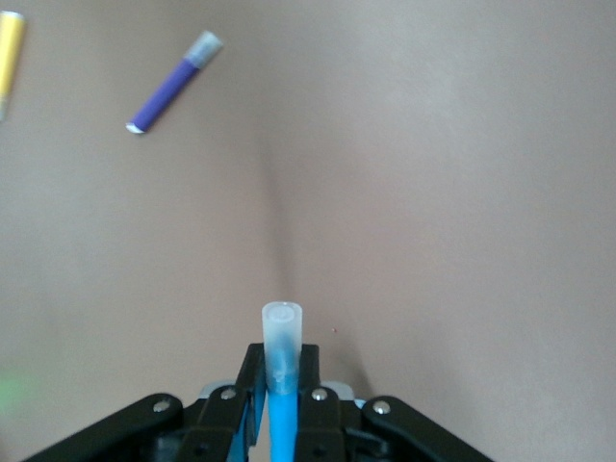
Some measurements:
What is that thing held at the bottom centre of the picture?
It's a light blue marker with a translucent cap.

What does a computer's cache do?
It keeps frequently used data close at hand so it can be reached more quickly.

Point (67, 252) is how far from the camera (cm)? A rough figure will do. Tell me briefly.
The range from the camera to point (67, 252) is 44 centimeters.

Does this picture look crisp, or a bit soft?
It looks a bit soft, with fine details slightly blurred.

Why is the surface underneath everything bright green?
It isn't; it's a plain greyish beige.

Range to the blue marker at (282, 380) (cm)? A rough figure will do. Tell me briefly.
The depth of the blue marker at (282, 380) is 14 centimeters.

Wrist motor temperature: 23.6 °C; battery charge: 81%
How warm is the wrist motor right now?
The wrist motor is at 23.6 °C.

